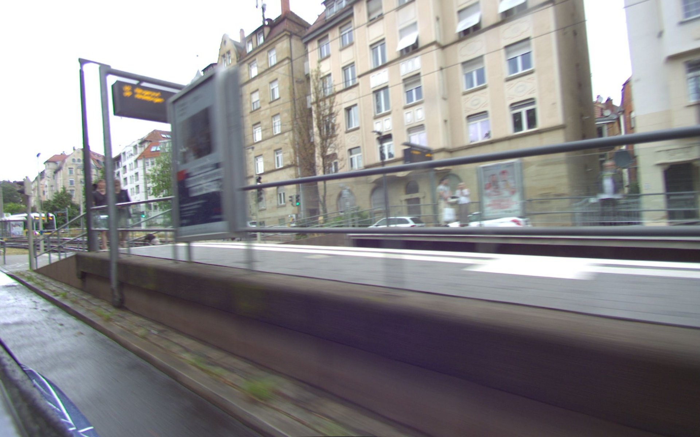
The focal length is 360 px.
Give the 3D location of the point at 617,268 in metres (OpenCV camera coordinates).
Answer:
(1.98, 0.36, 2.65)

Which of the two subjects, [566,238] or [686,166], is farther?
[686,166]

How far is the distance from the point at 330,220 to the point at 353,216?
0.78 feet

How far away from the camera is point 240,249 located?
17.9 ft

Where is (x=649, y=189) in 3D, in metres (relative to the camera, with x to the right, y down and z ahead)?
(8.29, -0.74, 9.89)

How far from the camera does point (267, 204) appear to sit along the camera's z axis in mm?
46731

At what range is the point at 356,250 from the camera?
4612 millimetres

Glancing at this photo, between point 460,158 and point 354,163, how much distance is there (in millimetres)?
21720

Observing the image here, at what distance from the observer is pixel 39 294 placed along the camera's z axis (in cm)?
771

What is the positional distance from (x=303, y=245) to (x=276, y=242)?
2.76 ft

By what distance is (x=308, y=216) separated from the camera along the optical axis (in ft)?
10.3

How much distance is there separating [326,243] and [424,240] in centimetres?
771

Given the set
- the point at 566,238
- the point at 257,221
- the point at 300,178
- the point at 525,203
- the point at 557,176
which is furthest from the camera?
the point at 557,176

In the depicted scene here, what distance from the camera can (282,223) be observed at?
336 centimetres

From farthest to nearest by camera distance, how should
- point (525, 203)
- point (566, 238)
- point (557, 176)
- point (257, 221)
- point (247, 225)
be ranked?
point (557, 176) > point (525, 203) > point (566, 238) > point (247, 225) > point (257, 221)

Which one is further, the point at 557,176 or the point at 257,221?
the point at 557,176

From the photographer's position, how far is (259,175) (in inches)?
140

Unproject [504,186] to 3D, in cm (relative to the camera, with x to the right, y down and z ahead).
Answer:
(543, -102, 1235)

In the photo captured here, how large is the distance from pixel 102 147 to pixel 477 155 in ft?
67.1

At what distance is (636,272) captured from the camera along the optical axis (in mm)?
2538

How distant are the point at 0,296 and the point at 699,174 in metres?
28.8

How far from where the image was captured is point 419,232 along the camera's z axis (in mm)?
12168

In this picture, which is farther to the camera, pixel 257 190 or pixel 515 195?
pixel 515 195
